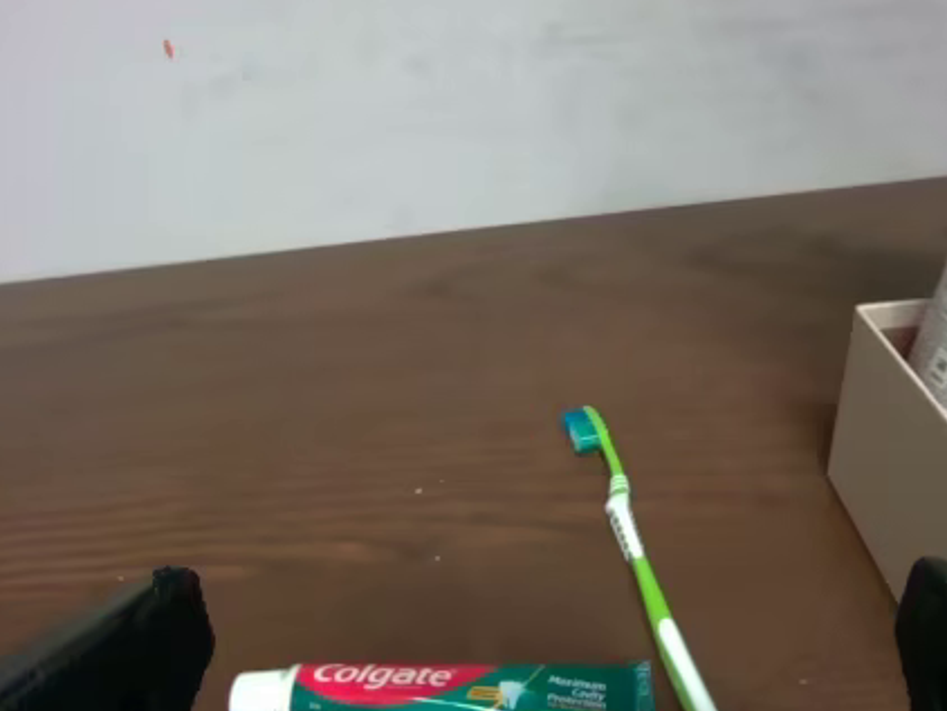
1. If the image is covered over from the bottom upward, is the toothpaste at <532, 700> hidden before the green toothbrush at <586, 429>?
yes
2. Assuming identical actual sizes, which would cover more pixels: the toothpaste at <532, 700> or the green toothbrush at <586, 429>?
the toothpaste
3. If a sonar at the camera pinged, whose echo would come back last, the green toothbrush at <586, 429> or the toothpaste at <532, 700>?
the green toothbrush
